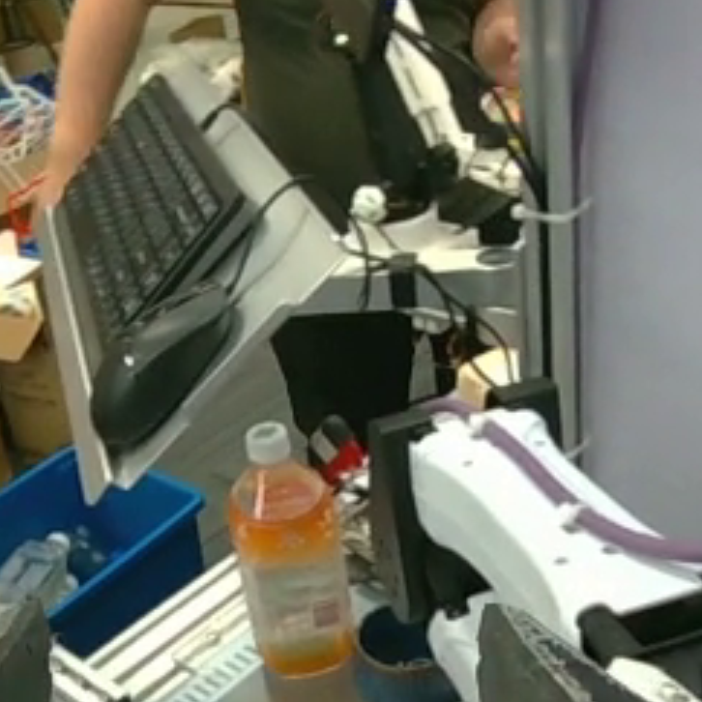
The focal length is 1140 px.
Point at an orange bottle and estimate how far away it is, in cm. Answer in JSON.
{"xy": [282, 511], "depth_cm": 81.0}
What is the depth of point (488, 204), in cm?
130.4
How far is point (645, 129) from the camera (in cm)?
64.8
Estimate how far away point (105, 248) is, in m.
0.769
